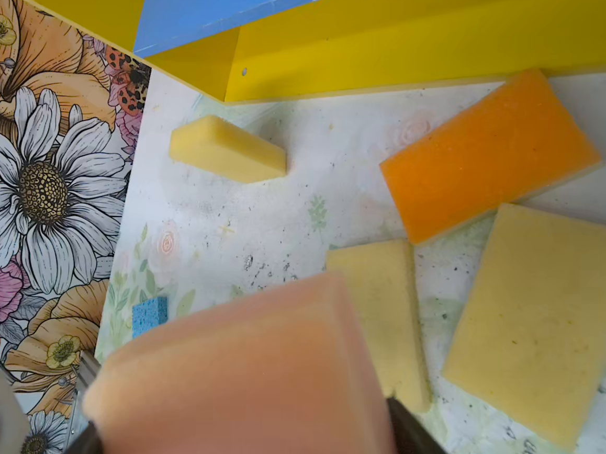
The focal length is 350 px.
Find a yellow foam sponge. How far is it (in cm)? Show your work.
Pixel: (561, 270)
Endpoints: (509, 414), (579, 220)
Apparent span = √((579 - 509)² + (414 - 220)²) = 206 px
True span ≈ 11.5 cm
Depth = focal length · true span / apparent span = 350 · 11.5 / 206 = 19.5 cm
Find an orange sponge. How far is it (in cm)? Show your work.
Pixel: (512, 145)
Endpoints: (465, 110), (507, 202)
Apparent span = √((507 - 465)² + (202 - 110)²) = 101 px
True span ≈ 6.8 cm
Depth = focal length · true span / apparent span = 350 · 6.8 / 101 = 23.6 cm
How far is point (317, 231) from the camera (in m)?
0.351
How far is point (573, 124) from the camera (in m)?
0.211
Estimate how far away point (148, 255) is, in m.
0.581
